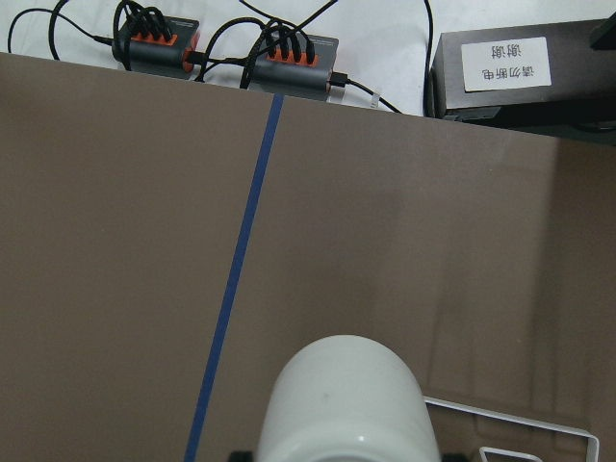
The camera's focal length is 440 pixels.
[INFO] line length the rack @ (510, 431) to the point at (586, 300) (inches): 4.9
[INFO] the point at (131, 223) depth (inches): 16.8
[INFO] the rack @ (510, 431) depth estimate (inches): 14.2
